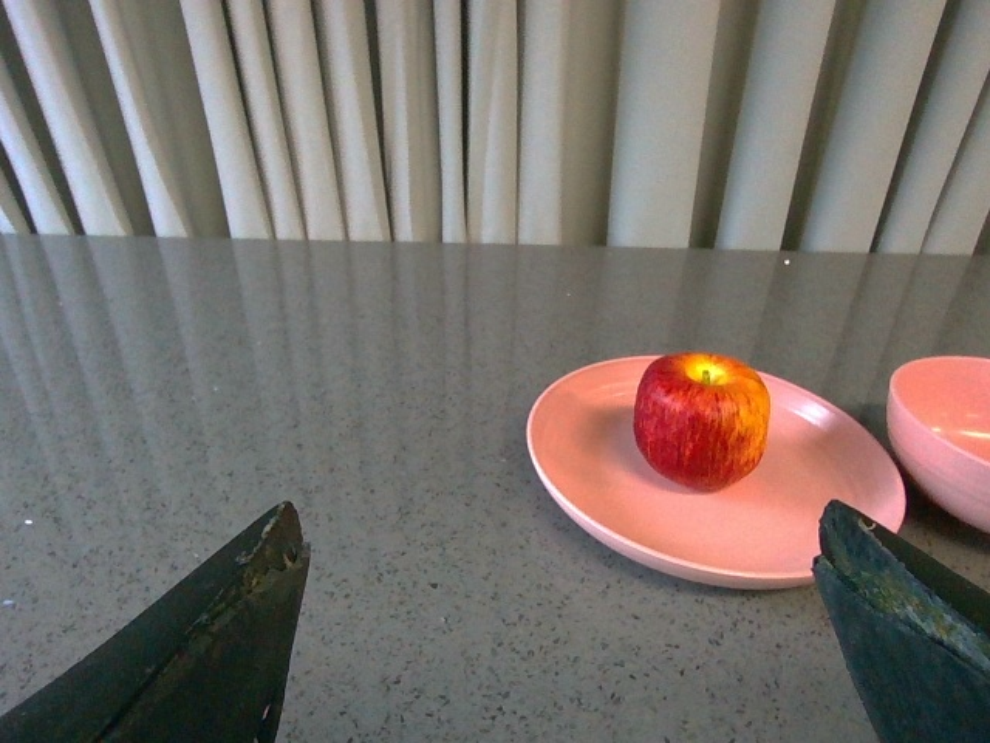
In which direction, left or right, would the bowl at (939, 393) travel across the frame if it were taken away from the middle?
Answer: Right.
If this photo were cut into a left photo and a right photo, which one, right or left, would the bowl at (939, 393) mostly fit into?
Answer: Right.
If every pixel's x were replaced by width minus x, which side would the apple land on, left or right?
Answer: Left.
